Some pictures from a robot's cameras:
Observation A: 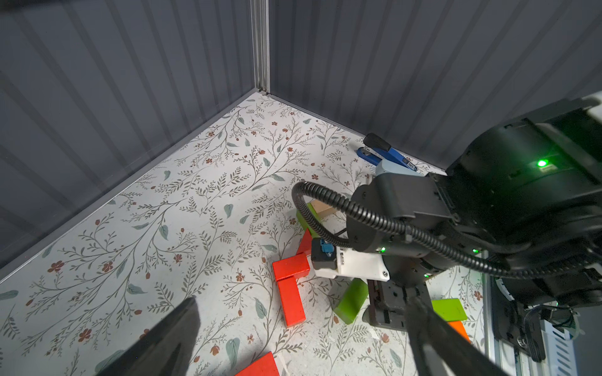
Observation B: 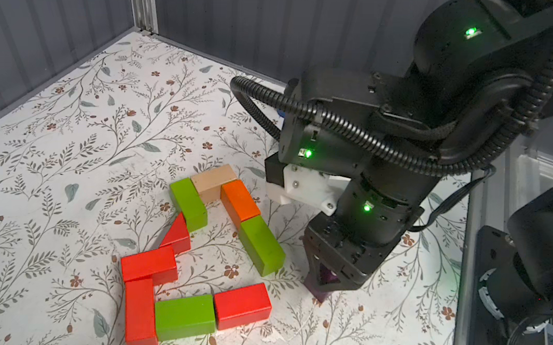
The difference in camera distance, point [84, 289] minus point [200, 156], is -0.162 metres.
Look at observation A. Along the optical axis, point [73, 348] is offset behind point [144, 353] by 0.220 metres.
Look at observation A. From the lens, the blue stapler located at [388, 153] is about 0.519 metres away.
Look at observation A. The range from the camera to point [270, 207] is 0.448 metres.
